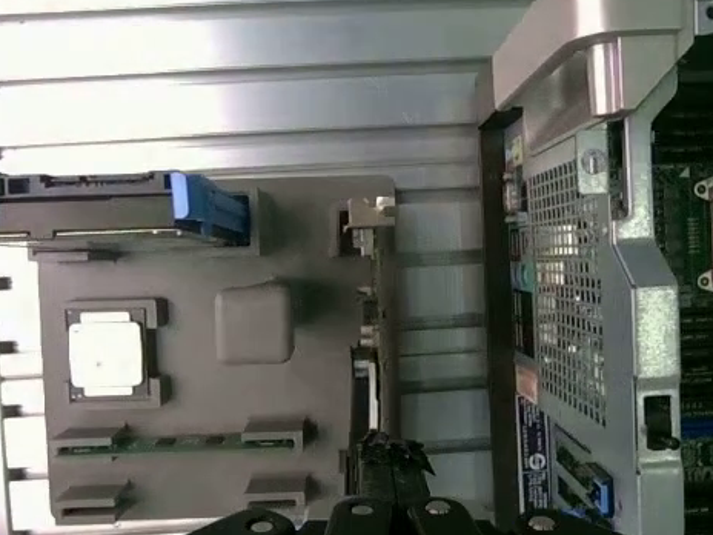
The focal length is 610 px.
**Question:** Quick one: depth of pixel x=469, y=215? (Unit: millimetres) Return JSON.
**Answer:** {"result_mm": 378}

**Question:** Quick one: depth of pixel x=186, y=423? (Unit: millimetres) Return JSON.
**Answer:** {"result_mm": 370}

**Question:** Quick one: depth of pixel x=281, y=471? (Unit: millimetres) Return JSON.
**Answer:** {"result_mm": 369}

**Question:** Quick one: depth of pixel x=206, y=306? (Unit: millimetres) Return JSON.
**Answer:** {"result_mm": 369}

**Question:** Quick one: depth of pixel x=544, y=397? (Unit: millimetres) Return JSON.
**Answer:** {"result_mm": 312}

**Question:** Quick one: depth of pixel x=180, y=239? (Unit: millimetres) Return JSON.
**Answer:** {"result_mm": 263}

